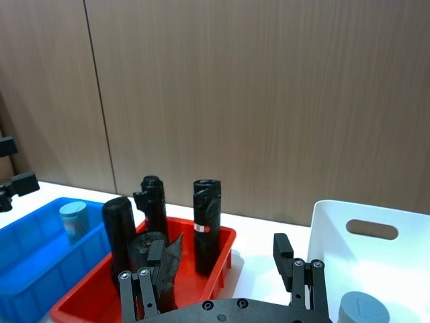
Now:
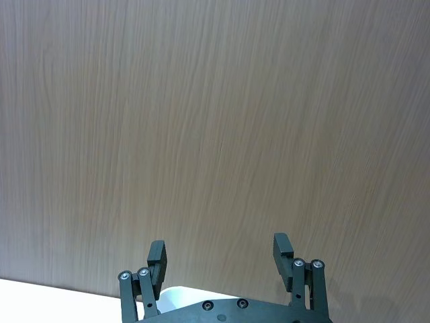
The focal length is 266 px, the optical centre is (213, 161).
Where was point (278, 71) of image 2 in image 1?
[401, 26]
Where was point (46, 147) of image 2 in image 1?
[225, 116]
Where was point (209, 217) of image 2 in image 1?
[347, 152]
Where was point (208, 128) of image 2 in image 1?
[342, 84]
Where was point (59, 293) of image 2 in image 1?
[237, 217]
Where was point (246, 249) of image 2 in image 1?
[380, 177]
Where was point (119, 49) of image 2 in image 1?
[272, 40]
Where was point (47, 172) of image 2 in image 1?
[226, 133]
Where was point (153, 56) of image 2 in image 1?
[297, 39]
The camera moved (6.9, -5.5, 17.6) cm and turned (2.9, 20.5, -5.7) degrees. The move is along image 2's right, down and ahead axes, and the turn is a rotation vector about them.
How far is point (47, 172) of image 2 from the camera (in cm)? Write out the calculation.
Same point in image 1: (226, 133)
Lens distortion: small
Without the rotation = (226, 133) rotated by (-2.9, -20.5, 5.7) degrees = (131, 142)
Disparity in x = 131 - 47 = 84 px
Pixels from centre = 131 - 213 = -82 px
Depth = (focal length * move right - pixels from centre * move ahead) / disparity = (266 * 6.9 - (-82) * 17.6) / 84 = (1835.4 - (-1443.2)) / 84 = 3278.6 / 84 = 39.0 cm
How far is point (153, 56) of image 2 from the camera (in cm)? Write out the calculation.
Same point in image 1: (297, 39)
Lens distortion: small
Without the rotation = (297, 39) rotated by (-2.9, -20.5, 5.7) degrees = (209, 64)
Disparity in x = 209 - 153 = 56 px
Pixels from centre = 209 - 213 = -4 px
Depth = (focal length * move right - pixels from centre * move ahead) / disparity = (266 * 6.9 - (-4) * 17.6) / 56 = (1835.4 - (-70.4)) / 56 = 1905.8 / 56 = 34.0 cm
